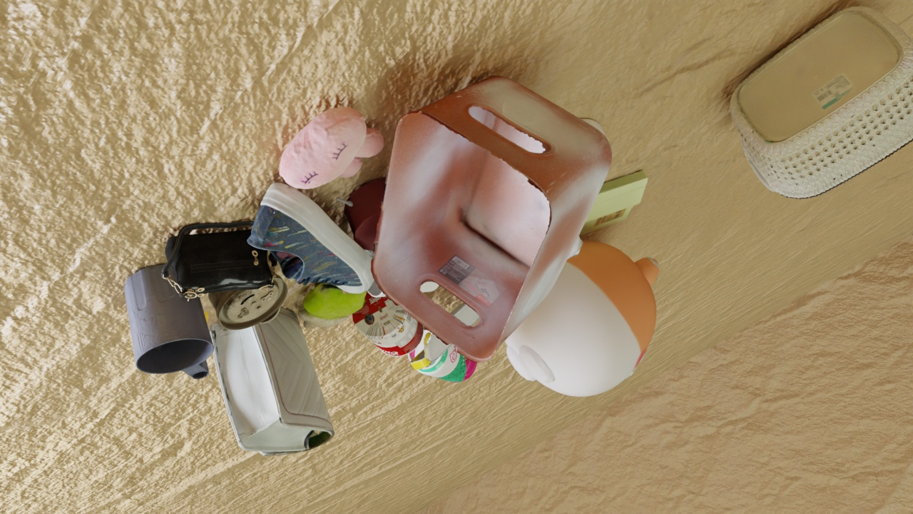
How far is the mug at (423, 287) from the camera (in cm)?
93.4
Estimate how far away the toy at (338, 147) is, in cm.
67.4
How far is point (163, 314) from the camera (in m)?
0.743
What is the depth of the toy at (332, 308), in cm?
97.0
